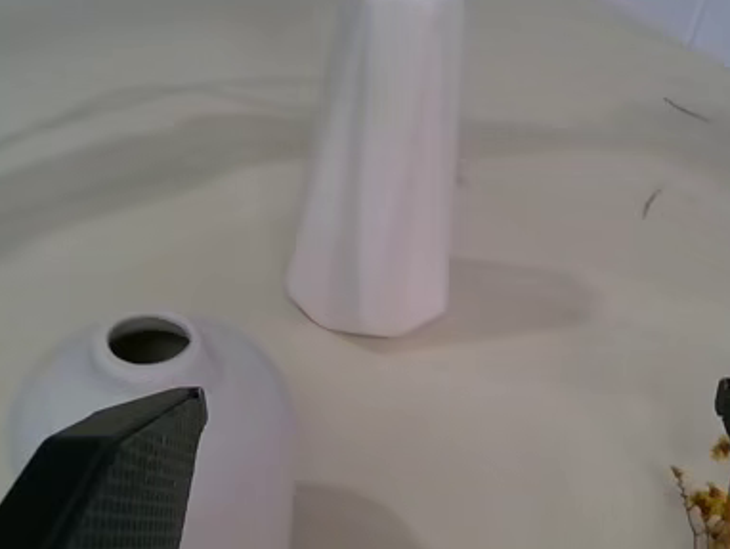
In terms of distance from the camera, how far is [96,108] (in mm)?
475

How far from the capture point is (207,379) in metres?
0.181

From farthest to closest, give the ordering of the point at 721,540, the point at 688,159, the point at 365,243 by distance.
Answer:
the point at 688,159
the point at 365,243
the point at 721,540

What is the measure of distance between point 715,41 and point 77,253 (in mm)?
631

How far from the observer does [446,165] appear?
307mm

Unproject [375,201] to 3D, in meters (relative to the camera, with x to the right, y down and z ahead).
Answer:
(0.004, -0.028, 0.302)

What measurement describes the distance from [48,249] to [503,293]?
219 millimetres

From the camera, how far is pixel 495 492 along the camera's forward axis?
27.6 centimetres

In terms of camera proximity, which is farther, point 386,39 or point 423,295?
point 423,295

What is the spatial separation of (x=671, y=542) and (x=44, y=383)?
0.717 ft

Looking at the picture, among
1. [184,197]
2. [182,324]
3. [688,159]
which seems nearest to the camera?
[182,324]

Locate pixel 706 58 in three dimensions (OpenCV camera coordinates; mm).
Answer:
(324, -205, 714)

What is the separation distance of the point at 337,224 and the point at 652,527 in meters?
0.170

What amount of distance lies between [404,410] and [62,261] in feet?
0.576

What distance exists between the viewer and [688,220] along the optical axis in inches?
18.11

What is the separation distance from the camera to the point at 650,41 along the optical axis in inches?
28.95

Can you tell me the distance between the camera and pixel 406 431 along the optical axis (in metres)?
0.297

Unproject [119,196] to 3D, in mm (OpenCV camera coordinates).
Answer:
(-127, -40, 404)

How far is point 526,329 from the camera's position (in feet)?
1.169

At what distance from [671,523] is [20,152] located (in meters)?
0.376

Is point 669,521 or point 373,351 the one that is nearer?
point 669,521

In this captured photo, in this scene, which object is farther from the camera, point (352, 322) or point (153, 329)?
point (352, 322)

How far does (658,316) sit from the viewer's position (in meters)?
0.376
